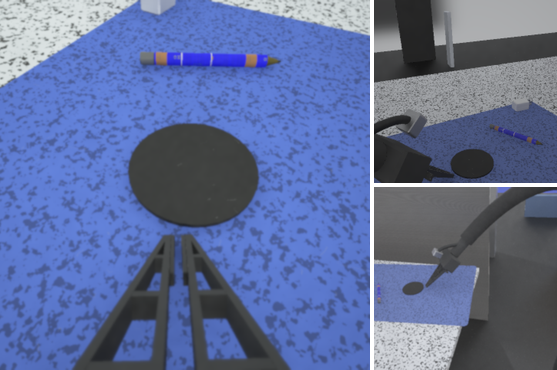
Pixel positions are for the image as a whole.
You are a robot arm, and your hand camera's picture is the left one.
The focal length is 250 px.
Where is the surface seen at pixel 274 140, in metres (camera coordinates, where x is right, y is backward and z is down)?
(0.074, -0.211, -0.037)

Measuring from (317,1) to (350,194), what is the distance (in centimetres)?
37.0

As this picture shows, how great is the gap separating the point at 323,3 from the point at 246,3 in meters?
0.121

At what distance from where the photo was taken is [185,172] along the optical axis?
0.593 ft

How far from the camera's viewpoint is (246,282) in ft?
0.467

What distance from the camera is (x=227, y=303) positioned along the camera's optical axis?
0.091m

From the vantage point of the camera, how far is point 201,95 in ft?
0.794

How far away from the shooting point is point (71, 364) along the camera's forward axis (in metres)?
0.116

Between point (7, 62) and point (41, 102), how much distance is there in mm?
84

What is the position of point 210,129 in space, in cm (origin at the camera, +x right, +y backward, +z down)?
(2.1, -20.8, -4.5)

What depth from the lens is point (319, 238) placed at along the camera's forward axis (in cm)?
16.1

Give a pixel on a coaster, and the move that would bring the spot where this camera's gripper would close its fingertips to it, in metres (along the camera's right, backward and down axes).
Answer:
[193, 175], offset (0.010, -0.028, -0.040)

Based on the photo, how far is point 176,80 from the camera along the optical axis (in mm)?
254

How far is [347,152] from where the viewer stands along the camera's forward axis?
0.675ft

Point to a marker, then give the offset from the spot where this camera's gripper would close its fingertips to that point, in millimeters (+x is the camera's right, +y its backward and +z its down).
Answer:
(206,59), offset (26, -111, -162)

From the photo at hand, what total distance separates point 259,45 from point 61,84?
228 millimetres
